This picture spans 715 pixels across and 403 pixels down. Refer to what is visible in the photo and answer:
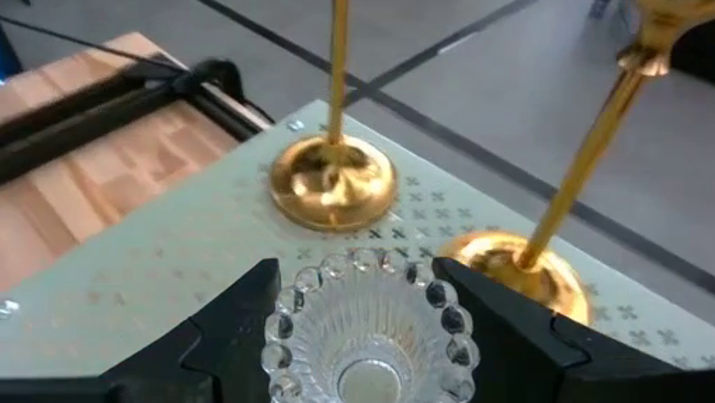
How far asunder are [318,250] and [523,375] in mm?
149

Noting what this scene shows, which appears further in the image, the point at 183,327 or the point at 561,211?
the point at 561,211

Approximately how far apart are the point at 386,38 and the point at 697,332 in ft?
7.73

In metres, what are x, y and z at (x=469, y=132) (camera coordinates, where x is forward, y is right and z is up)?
(1.907, 0.454, 0.281)

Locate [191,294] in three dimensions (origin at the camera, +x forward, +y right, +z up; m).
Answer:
(0.192, -0.072, -0.040)

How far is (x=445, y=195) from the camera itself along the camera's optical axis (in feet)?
0.79

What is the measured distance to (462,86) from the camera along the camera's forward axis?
2.13 meters

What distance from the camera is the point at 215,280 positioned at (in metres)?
0.20

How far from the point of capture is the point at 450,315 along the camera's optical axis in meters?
0.09

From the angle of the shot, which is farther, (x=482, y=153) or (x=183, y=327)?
(x=482, y=153)

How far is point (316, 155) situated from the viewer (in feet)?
0.77

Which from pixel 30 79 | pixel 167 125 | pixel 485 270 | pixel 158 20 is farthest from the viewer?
pixel 158 20

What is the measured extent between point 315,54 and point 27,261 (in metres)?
2.08

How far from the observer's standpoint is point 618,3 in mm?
2738

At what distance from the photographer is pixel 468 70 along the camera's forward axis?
221.8 centimetres

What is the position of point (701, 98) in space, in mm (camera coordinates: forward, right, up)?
(2135, 1522, 455)

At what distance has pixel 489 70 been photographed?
2.23m

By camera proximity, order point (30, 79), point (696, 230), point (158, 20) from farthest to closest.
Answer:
point (158, 20), point (696, 230), point (30, 79)

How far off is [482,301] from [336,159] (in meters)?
0.15

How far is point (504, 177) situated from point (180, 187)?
1.65 metres

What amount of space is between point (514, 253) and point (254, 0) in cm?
280.6

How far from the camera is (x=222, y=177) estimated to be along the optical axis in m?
0.24

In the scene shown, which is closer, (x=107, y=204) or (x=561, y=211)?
(x=561, y=211)
